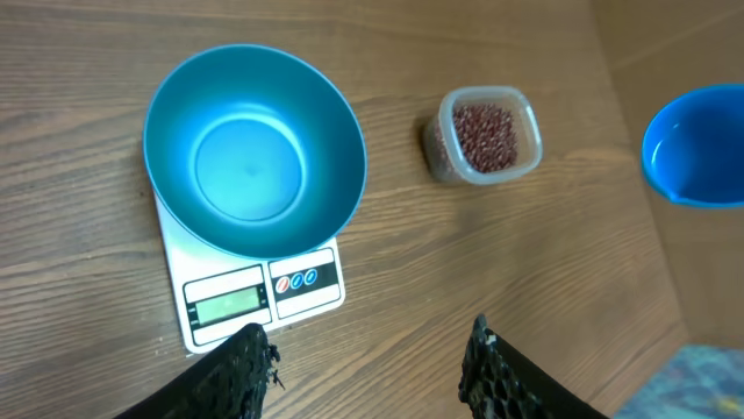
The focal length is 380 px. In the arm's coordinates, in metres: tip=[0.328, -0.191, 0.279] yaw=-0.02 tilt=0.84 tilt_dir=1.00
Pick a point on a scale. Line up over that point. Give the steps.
Scale: at (236, 291)
Where the gripper would land: (211, 310)
Offset right in the picture ≈ 0.019 m
Offset up in the picture ≈ 0.016 m
Picture right, in the arm's axes = (cos(yaw), sin(yaw)) = (cos(-0.02), sin(-0.02)) = (1.000, -0.020)
Picture up, in the arm's axes = (-sin(yaw), cos(yaw)) = (0.020, 1.000)
Move = offset right · picture right + offset up · picture up = 0.019 · (1.000, -0.020) + 0.016 · (0.020, 1.000) = (0.019, 0.016) m
Goal = tip + move = (0.328, -0.191) + (0.019, 0.016) = (0.347, -0.175) m
Distance to move = √(0.019² + 0.016²) = 0.025 m
Lined up before the move (within 0.02 m)? 0.025 ≥ 0.02, so no
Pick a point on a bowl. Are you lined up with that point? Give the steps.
Bowl: at (254, 140)
Where the gripper would land: (211, 310)
Offset right in the picture ≈ 0.017 m
Offset up in the picture ≈ 0.149 m
Picture right, in the arm's axes = (cos(yaw), sin(yaw)) = (cos(-0.02), sin(-0.02)) = (1.000, -0.020)
Picture up, in the arm's axes = (-sin(yaw), cos(yaw)) = (0.020, 1.000)
Move = offset right · picture right + offset up · picture up = 0.017 · (1.000, -0.020) + 0.149 · (0.020, 1.000) = (0.020, 0.149) m
Goal = tip + move = (0.328, -0.191) + (0.020, 0.149) = (0.348, -0.042) m
Distance to move = √(0.020² + 0.149²) = 0.150 m
Lined up (within 0.02 m)? 0.150 ≥ 0.02, so no
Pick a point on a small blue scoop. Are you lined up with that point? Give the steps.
Small blue scoop: at (693, 139)
Where the gripper would land: (211, 310)
Offset right in the picture ≈ 0.293 m
Offset up in the picture ≈ 0.132 m
Picture right, in the arm's axes = (cos(yaw), sin(yaw)) = (cos(-0.02), sin(-0.02)) = (1.000, -0.020)
Picture up, in the arm's axes = (-sin(yaw), cos(yaw)) = (0.020, 1.000)
Move = offset right · picture right + offset up · picture up = 0.293 · (1.000, -0.020) + 0.132 · (0.020, 1.000) = (0.296, 0.126) m
Goal = tip + move = (0.328, -0.191) + (0.296, 0.126) = (0.624, -0.065) m
Distance to move = √(0.296² + 0.126²) = 0.322 m
Lined up (within 0.02 m)? 0.322 ≥ 0.02, so no
